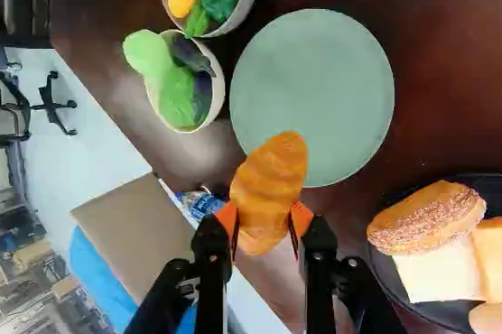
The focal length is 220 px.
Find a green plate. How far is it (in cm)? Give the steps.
Pixel: (313, 76)
Edge pixels: (243, 53), (385, 135)
Span in the image = √((385 - 243)² + (135 - 53)²) = 164 px
True span ≈ 24.6 cm
Depth = focal length · true span / span in the image = 220 · 24.6 / 164 = 33.0 cm
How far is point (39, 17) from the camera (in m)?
1.454
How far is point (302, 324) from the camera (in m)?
0.503
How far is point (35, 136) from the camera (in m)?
2.797
